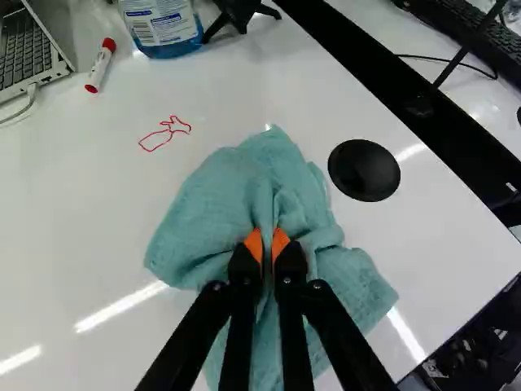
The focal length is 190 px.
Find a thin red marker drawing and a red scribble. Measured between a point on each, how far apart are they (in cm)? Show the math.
Thin red marker drawing: pixel (159, 138), depth ≈ 26.6 cm
Red scribble: pixel (174, 118), depth ≈ 27.9 cm
Offset across the image ≈ 3.5 cm
Depth offset = 27.9 − 26.6 = 1.3 cm
Distance = √(offset across the image² + depth offset²) = √(3.5² + 1.3²) = 3.7 cm
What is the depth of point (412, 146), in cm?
26.0
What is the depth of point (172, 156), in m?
0.256
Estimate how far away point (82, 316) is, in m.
0.186
